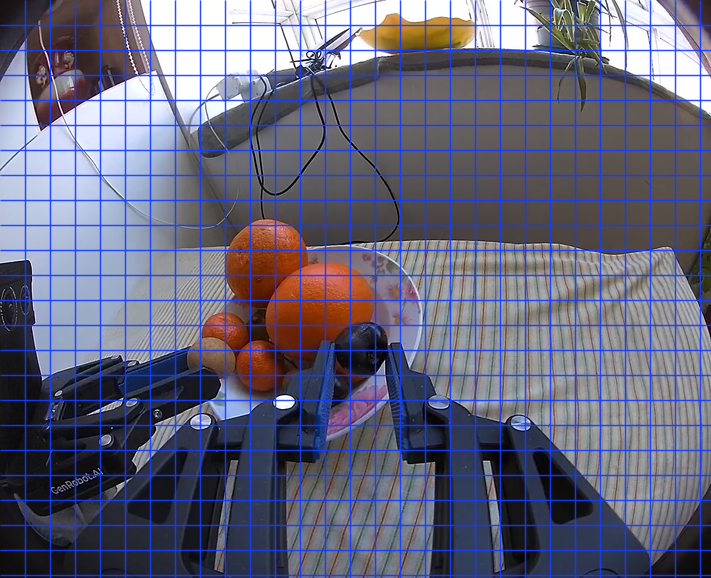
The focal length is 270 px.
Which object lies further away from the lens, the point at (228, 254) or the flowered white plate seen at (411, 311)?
The point at (228, 254)

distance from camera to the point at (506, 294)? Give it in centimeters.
Around 19.3 centimetres

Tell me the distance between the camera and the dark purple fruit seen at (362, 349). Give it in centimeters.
Around 11.1 centimetres

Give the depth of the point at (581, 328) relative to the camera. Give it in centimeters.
Around 14.9 centimetres

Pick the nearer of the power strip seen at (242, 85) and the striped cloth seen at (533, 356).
The striped cloth

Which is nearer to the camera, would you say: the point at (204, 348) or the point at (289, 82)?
The point at (204, 348)

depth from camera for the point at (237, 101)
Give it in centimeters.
Around 45.5 centimetres

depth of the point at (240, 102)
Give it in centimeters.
Around 45.4 centimetres

